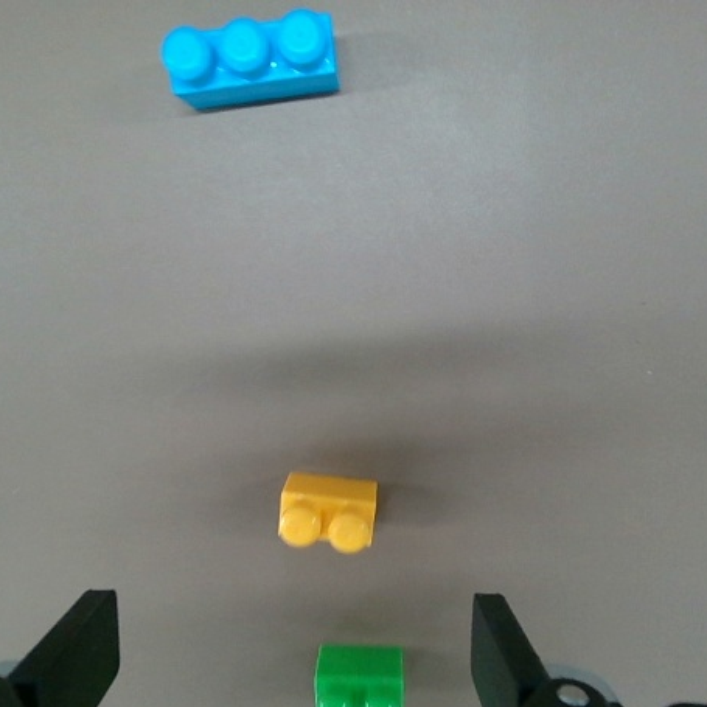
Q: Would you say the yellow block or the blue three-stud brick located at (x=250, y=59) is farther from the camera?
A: yellow block
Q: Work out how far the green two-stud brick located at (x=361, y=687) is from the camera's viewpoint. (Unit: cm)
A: 42.1
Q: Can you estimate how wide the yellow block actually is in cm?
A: 6.2
